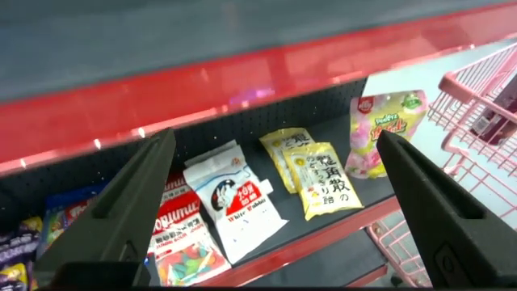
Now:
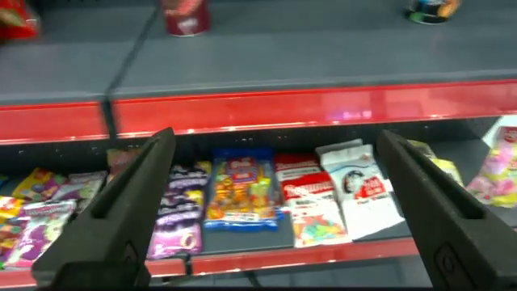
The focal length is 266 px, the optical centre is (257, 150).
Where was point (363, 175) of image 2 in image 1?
[234, 183]
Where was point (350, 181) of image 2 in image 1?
[221, 194]
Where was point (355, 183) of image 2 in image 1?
[226, 195]
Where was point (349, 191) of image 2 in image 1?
[220, 207]
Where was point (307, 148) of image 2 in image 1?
[174, 165]
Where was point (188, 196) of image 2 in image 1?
[6, 276]
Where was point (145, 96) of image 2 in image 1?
out of view
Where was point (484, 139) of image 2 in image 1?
hidden
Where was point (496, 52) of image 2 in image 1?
[272, 16]
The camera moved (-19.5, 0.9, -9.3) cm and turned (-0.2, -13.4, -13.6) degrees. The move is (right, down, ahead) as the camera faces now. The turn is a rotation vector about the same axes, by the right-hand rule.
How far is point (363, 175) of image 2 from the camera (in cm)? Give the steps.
Match in image 1: (234, 183)
Lens distortion: small
Corrected for the turn = (234, 183) rotated by (0.2, 13.4, 13.6) degrees = (289, 183)
Disparity in x = 289 - 363 = -74 px
Pixels from centre = 289 - 257 = 32 px
Depth = (focal length · move right - pixels from centre · move ahead) / disparity = (266 · (-19.5) - 32 · (-9.3)) / (-74) = (-5187 - (-297.6)) / (-74) = -4889.4 / (-74) = 66.1 cm
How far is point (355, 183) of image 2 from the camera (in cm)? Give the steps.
Match in image 1: (226, 195)
Lens distortion: small
Corrected for the turn = (226, 195) rotated by (0.2, 13.4, 13.6) degrees = (278, 193)
Disparity in x = 278 - 355 = -77 px
Pixels from centre = 278 - 257 = 21 px
Depth = (focal length · move right - pixels from centre · move ahead) / disparity = (266 · (-19.5) - 21 · (-9.3)) / (-77) = (-5187 - (-195.3)) / (-77) = -4991.7 / (-77) = 64.8 cm
